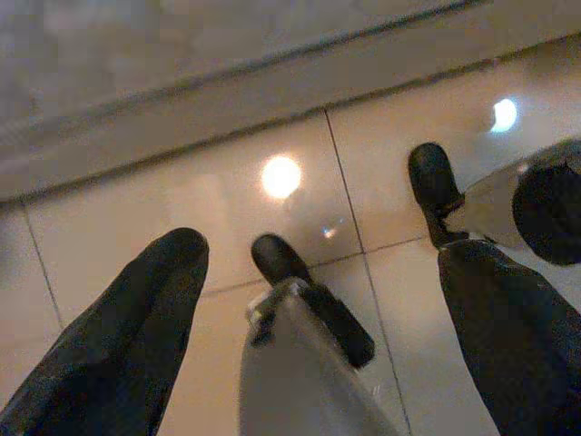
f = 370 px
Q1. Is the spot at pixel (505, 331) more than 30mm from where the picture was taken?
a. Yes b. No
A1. a

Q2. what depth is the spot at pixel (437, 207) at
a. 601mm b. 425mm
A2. a

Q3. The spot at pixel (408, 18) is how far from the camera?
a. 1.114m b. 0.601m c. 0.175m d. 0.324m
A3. d

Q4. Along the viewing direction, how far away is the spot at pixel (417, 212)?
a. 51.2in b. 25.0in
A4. b

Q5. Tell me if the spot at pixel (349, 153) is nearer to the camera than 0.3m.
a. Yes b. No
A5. b

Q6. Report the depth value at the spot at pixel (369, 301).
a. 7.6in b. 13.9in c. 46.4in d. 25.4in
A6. d

